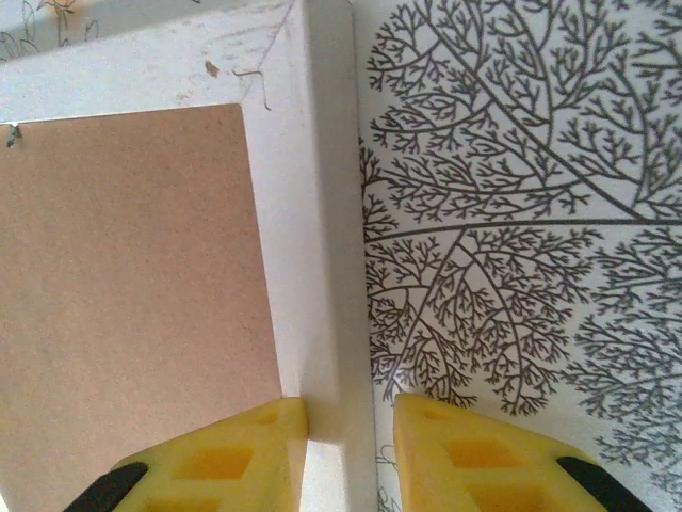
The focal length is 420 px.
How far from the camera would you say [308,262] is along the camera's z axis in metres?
0.081

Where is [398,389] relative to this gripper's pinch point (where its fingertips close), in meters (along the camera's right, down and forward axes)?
(0.011, -0.004, 0.003)

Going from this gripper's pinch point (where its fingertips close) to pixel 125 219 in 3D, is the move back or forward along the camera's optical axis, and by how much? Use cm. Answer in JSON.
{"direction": "forward", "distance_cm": 3.0}

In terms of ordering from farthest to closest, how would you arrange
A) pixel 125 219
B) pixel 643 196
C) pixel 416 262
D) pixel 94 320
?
1. pixel 94 320
2. pixel 125 219
3. pixel 416 262
4. pixel 643 196

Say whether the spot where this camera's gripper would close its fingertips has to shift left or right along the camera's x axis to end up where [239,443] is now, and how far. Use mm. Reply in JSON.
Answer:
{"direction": "left", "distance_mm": 19}

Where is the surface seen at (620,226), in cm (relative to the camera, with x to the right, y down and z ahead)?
(4.3, -0.4, 6.4)

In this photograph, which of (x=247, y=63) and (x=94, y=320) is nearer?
(x=247, y=63)

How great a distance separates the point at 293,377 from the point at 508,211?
0.188 ft

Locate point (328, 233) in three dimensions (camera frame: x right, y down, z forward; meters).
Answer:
(-0.003, -0.004, 0.078)

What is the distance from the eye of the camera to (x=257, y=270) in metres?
0.101

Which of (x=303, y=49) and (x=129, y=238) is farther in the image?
(x=129, y=238)

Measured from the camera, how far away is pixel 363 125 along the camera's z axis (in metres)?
0.080

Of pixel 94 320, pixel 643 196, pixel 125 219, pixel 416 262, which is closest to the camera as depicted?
pixel 643 196

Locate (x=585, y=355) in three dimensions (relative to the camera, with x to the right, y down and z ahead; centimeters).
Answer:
(4.2, 1.8, 7.2)

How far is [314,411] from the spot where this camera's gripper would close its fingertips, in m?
0.008

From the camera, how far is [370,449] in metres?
0.103

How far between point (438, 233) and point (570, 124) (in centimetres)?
2.8

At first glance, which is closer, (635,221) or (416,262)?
(635,221)

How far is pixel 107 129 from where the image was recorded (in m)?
0.113

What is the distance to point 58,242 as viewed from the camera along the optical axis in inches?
5.81

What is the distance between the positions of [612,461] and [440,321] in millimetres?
40

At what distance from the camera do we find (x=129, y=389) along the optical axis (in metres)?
0.155

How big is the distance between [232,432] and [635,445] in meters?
0.071

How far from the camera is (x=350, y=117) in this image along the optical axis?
78 millimetres

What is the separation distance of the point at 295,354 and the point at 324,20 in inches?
2.56

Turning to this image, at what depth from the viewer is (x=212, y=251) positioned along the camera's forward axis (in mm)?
108

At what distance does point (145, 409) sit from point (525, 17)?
6.47 inches
